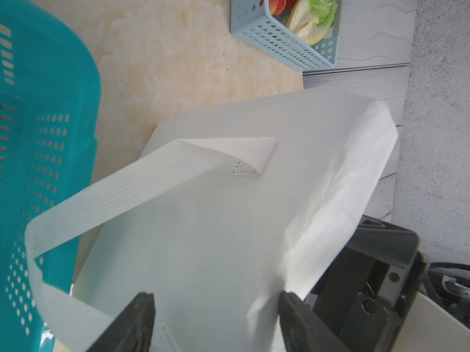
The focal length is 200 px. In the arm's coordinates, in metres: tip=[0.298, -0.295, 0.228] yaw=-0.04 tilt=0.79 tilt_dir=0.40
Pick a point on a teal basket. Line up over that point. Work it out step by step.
Teal basket: at (10, 76)
Where the gripper would land: (97, 208)
Error right in the picture ≈ -0.061 m
Error up in the picture ≈ 0.124 m
Picture right, in the arm's axes = (cos(yaw), sin(yaw)) = (cos(-0.04), sin(-0.04)) = (0.999, -0.040)
Picture up, in the arm's axes = (-sin(yaw), cos(yaw)) = (0.040, 0.999)
Move = error right × picture right + error up × picture up = -0.061 × (0.999, -0.040) + 0.124 × (0.040, 0.999) = (-0.056, 0.126) m
Target = tip + move = (0.298, -0.295) + (-0.056, 0.126) = (0.242, -0.169) m
Length of the move = √((-0.056)² + 0.126²) = 0.138 m
Lined up before the move (within 0.02 m)? 0.138 ≥ 0.02, so no
